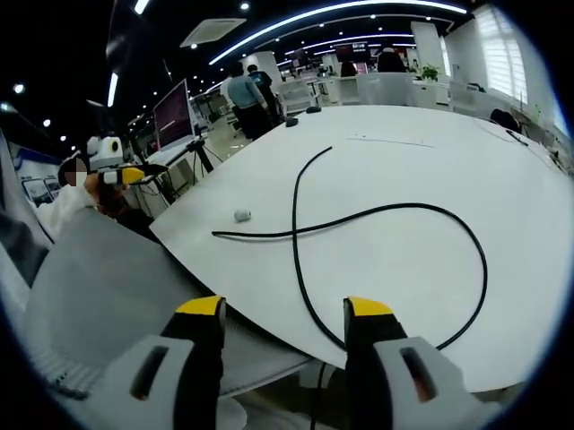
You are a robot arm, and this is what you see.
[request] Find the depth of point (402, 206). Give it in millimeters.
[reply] 283
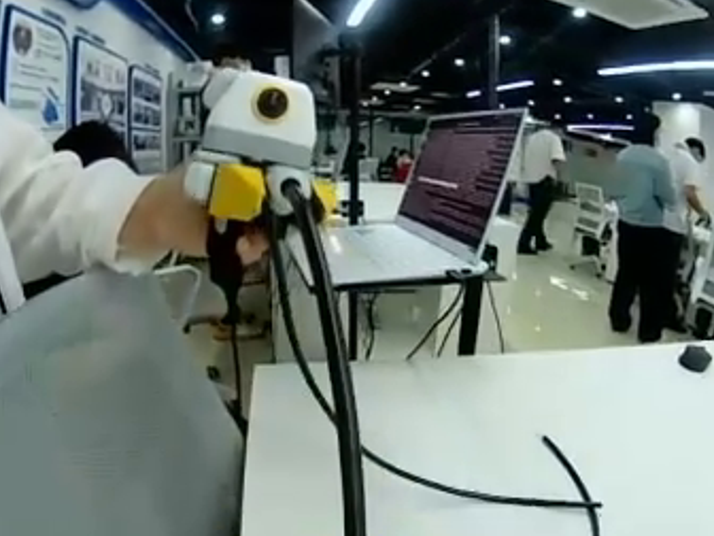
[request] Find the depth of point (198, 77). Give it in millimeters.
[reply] 4172
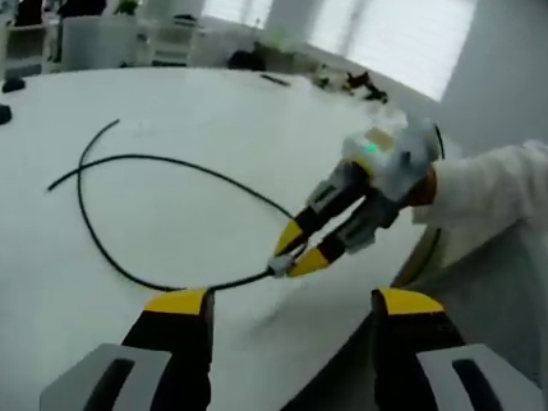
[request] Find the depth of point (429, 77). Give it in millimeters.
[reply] 1928
